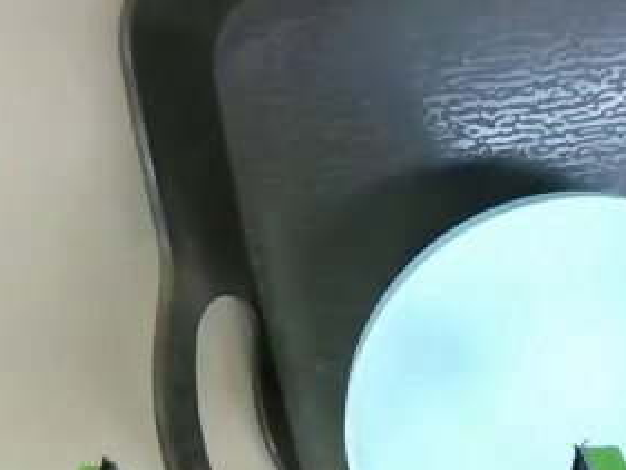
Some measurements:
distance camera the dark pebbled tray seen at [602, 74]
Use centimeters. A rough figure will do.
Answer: The camera is 22 cm from the dark pebbled tray seen at [602, 74].
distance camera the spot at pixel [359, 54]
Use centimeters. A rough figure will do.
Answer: The camera is 23 cm from the spot at pixel [359, 54].
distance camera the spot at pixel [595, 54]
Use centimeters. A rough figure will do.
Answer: The camera is 22 cm from the spot at pixel [595, 54].
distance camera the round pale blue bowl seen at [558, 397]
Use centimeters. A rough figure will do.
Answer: The camera is 21 cm from the round pale blue bowl seen at [558, 397].
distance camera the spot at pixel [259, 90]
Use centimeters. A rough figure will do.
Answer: The camera is 23 cm from the spot at pixel [259, 90].
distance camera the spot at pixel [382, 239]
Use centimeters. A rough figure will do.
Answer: The camera is 24 cm from the spot at pixel [382, 239].
